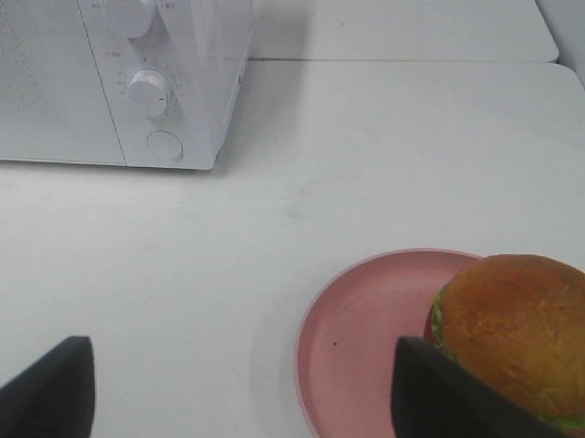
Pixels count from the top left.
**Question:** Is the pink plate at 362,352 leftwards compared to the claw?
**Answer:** No.

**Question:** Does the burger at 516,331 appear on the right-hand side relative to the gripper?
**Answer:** Yes.

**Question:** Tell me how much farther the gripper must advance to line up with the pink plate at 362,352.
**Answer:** About 0.239 m.

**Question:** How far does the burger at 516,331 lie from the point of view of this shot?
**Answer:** About 0.304 m.

